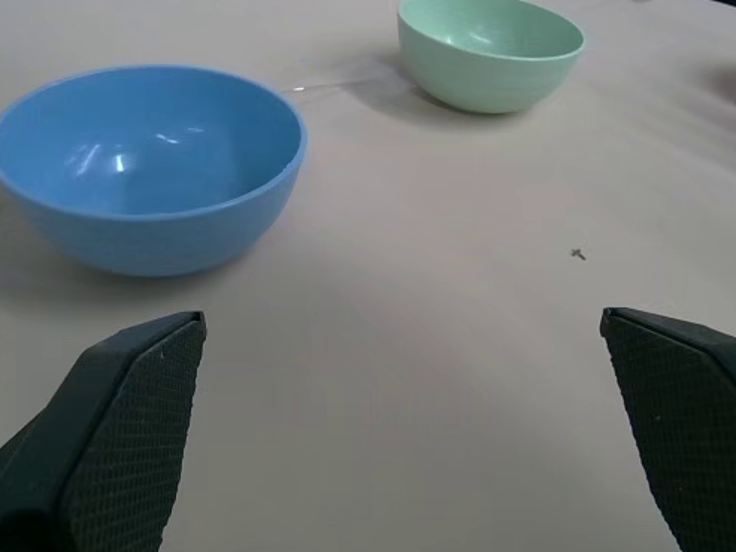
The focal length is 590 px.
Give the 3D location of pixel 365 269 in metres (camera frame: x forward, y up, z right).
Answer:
(0.281, 0.003, -0.002)

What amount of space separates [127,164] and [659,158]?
0.33 meters

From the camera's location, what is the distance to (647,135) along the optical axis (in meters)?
0.42

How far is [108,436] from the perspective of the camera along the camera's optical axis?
65 millimetres

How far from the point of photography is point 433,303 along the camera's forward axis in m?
0.27

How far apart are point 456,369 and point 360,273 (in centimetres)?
6.6

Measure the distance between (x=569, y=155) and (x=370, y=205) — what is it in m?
0.15

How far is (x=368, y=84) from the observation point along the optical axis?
43.0cm

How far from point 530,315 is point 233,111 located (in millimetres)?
180

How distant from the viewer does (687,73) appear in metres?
0.52

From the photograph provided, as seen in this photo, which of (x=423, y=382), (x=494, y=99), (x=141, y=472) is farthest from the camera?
(x=494, y=99)

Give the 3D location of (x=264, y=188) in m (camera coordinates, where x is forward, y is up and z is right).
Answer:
(0.227, 0.034, -0.040)

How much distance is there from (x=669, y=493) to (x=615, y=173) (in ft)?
1.07

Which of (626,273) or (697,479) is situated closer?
(697,479)

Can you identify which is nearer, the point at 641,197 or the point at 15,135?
the point at 15,135

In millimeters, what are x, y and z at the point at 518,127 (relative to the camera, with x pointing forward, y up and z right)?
(405, 102, 103)

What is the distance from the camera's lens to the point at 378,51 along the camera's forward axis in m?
0.47

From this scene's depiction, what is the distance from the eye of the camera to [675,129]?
0.43 meters

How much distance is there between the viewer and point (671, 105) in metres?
0.46

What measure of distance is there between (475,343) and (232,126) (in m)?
0.17

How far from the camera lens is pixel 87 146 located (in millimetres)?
288

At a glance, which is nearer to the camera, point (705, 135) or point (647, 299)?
point (647, 299)

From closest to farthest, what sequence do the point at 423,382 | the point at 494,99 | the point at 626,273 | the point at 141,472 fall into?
the point at 141,472
the point at 423,382
the point at 626,273
the point at 494,99
